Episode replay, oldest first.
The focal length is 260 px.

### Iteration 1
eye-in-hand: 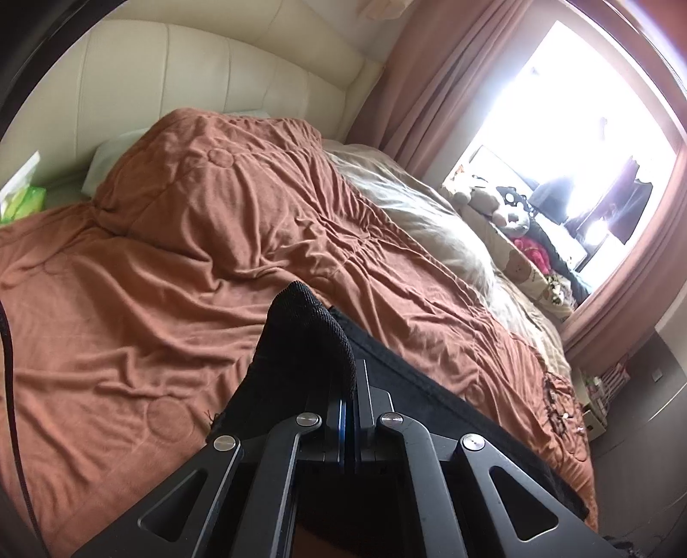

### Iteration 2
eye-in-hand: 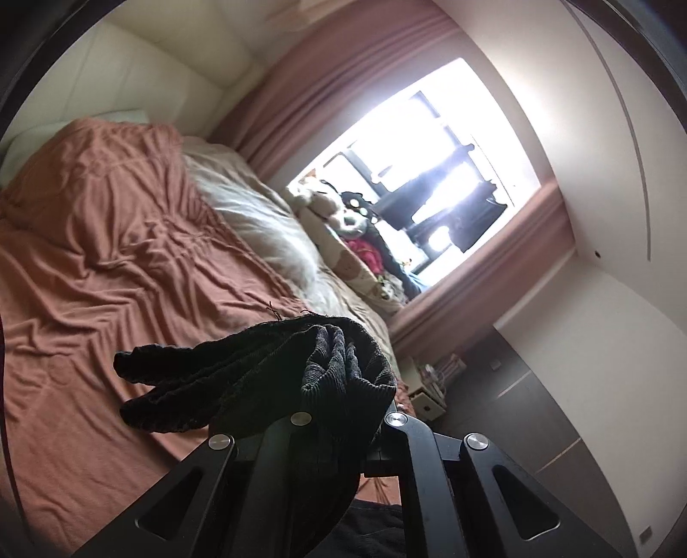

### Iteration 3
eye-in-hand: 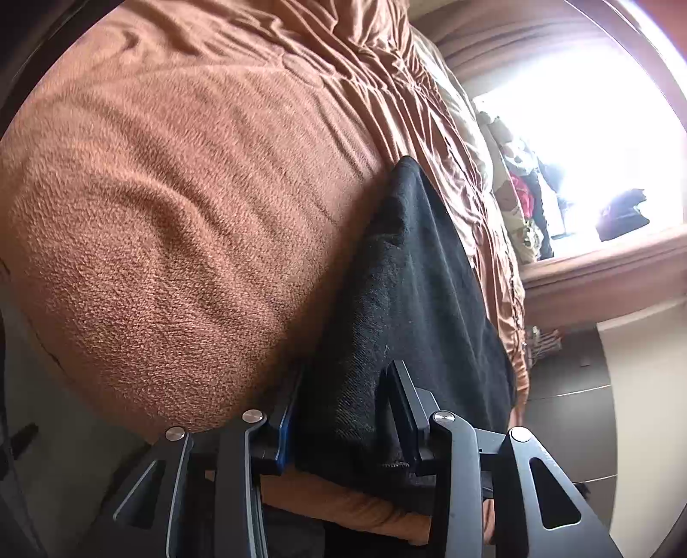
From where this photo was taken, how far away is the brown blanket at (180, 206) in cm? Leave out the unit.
9
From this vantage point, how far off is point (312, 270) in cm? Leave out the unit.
14
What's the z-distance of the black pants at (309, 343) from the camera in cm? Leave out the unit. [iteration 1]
12
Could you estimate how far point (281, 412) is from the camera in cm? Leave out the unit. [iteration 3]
8
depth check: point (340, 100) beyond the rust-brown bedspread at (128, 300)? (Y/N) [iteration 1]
Y
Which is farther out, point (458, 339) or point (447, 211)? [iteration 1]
point (447, 211)
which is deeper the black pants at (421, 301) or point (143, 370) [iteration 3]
black pants at (421, 301)
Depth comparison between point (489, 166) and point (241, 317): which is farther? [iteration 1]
point (489, 166)
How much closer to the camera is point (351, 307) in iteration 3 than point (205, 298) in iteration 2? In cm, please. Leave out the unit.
47
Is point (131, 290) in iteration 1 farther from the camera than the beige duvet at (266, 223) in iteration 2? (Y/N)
N
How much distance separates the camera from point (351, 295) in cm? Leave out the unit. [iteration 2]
170
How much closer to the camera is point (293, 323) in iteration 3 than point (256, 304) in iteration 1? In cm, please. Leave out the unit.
27
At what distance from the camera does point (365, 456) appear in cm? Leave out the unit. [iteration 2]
7
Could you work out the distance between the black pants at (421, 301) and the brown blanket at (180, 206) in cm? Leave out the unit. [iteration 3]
16
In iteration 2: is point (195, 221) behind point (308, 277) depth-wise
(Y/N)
N
